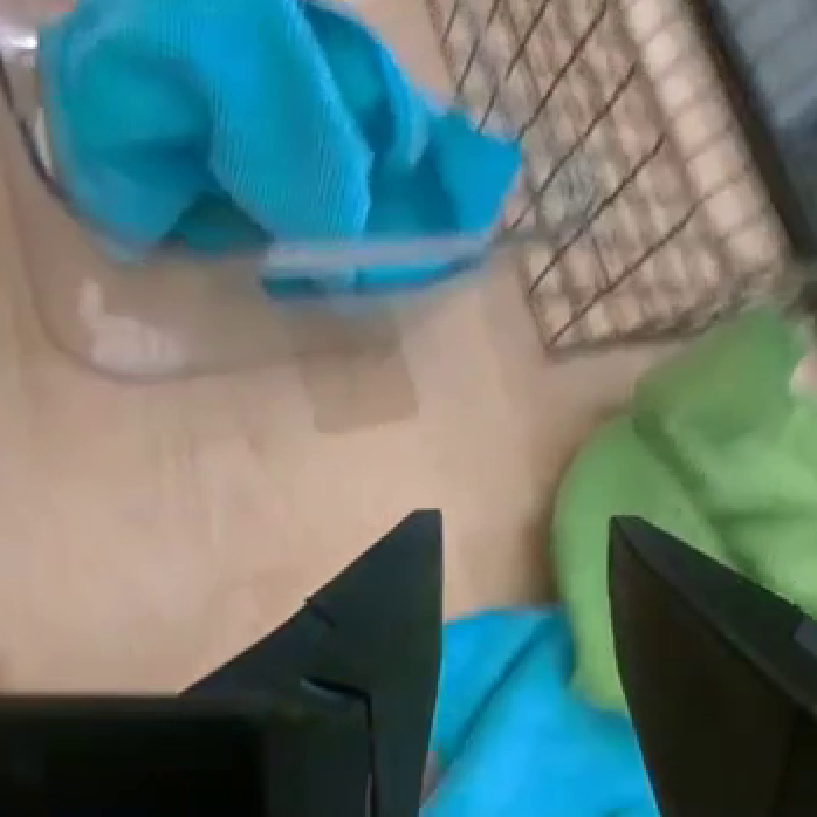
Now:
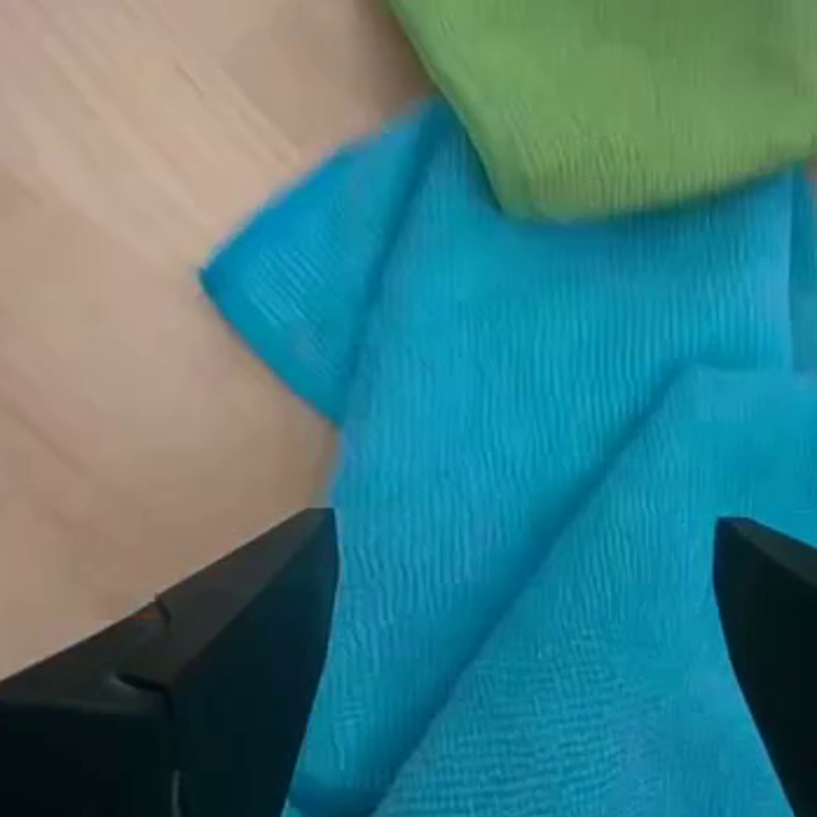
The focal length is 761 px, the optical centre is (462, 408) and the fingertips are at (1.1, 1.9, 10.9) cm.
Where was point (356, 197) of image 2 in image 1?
[495, 641]
